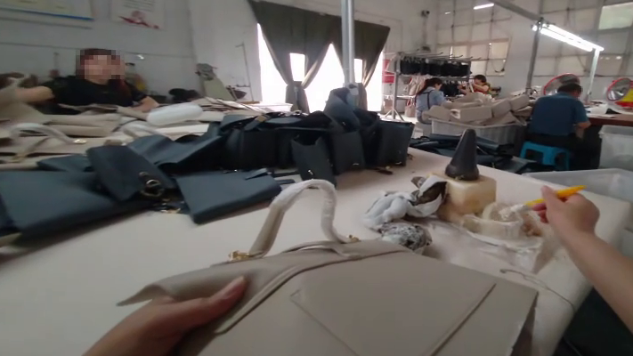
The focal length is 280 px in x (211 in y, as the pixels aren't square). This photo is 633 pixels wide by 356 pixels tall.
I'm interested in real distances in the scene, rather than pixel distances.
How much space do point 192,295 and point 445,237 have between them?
39.5cm

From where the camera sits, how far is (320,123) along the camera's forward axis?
2.781ft

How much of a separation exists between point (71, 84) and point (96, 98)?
17.0cm

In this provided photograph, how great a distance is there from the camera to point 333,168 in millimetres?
868

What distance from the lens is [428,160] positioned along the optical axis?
0.98 m

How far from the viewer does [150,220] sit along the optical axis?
72.0cm

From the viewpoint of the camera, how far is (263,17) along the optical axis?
607.9 cm

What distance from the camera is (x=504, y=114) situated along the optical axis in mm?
2570

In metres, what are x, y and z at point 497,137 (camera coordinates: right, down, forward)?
(1.965, -0.535, 2.724)

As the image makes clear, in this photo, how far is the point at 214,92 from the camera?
16.218 ft

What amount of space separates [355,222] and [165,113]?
4.603ft

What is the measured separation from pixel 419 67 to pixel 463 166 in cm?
654.5

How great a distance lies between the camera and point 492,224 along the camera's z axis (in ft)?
1.57

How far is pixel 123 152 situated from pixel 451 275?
80.0 cm

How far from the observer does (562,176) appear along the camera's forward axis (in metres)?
0.94

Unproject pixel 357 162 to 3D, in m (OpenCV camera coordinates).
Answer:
(0.123, -0.061, 0.887)

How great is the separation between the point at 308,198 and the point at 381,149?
437 millimetres

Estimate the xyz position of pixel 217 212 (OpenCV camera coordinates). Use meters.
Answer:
(-0.185, 0.081, 0.692)
